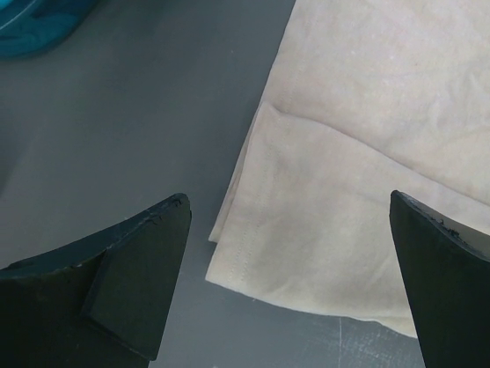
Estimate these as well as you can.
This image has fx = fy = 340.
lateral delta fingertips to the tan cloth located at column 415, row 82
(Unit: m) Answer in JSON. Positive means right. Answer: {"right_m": 0.095}
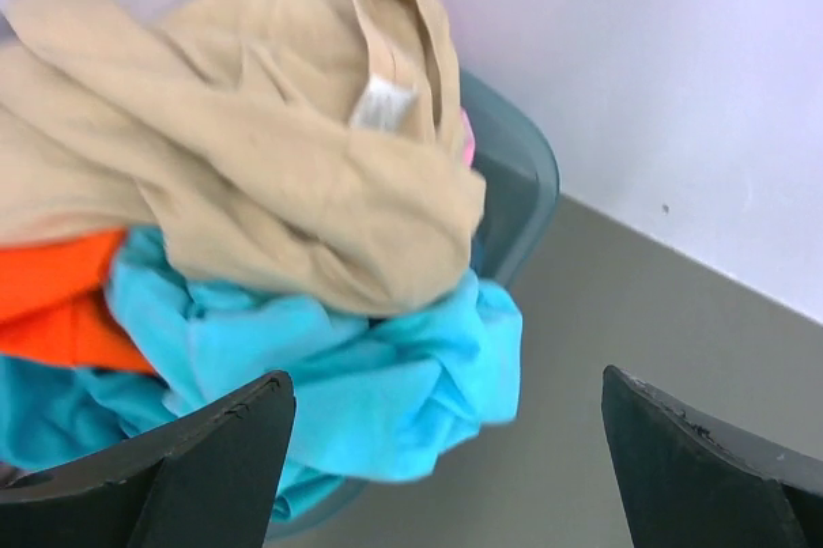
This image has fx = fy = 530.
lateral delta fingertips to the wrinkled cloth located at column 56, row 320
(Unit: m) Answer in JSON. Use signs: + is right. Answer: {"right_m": -0.172}
